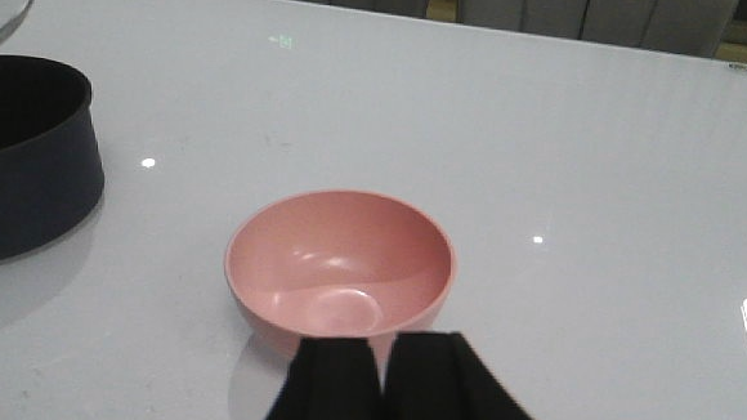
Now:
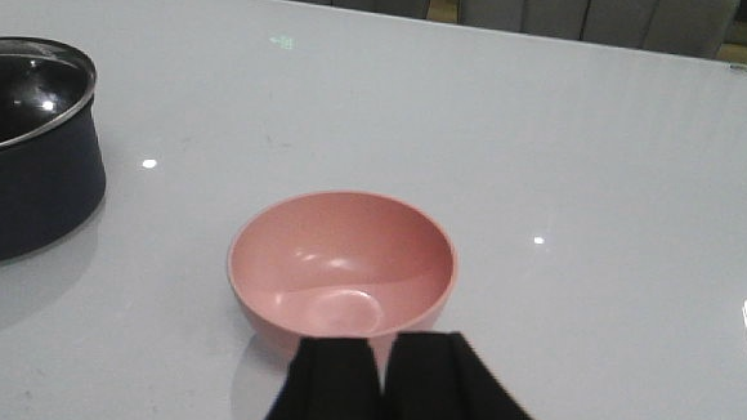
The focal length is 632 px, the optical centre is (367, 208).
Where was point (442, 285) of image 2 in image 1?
[440, 284]
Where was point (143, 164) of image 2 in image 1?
[142, 163]
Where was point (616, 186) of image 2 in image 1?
[615, 185]
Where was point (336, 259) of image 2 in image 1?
[334, 258]
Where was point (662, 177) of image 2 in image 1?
[661, 176]
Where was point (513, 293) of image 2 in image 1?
[512, 292]
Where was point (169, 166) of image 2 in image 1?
[167, 166]
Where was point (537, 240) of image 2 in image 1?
[536, 239]
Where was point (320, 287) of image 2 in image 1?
[318, 287]
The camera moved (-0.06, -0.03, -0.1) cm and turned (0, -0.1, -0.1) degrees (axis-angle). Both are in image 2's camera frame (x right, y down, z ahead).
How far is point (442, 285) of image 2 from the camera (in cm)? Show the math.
Same point in image 1: (440, 284)
Lens distortion: small
Without the rotation = (440, 284) rotated by (0, 0.1, 0.1) degrees = (441, 284)
Shift in x = 441 − 442 = -1 px, too small to triangulate
Depth by eye ≈ 37.4 cm
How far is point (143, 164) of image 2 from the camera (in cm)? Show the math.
Same point in image 1: (142, 163)
Lens distortion: small
Without the rotation = (142, 163) rotated by (0, 0.1, 0.1) degrees = (143, 163)
Shift in y = 163 − 164 = -1 px, too small to triangulate
Depth by eye ≈ 54.5 cm
